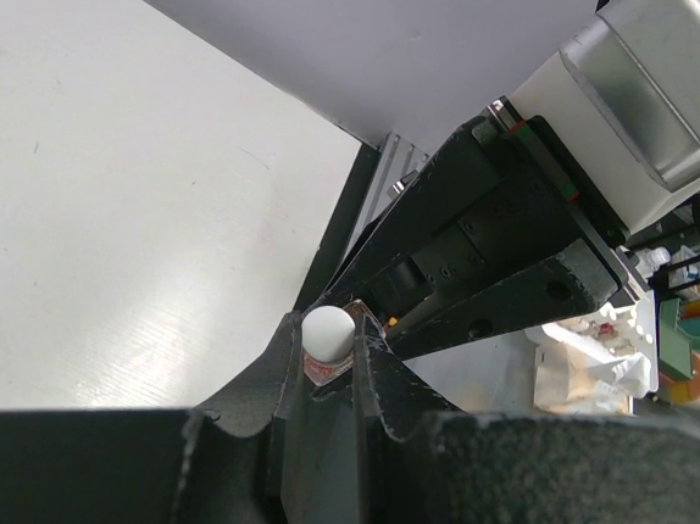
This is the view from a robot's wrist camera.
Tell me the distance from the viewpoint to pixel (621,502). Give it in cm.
~3.1 cm.
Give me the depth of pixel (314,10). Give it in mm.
~655 mm.
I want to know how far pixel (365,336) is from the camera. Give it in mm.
~118 mm.
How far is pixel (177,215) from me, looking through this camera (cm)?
~57.3 cm.
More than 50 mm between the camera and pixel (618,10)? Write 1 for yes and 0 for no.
1
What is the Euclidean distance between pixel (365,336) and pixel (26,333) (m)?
~0.469 m.
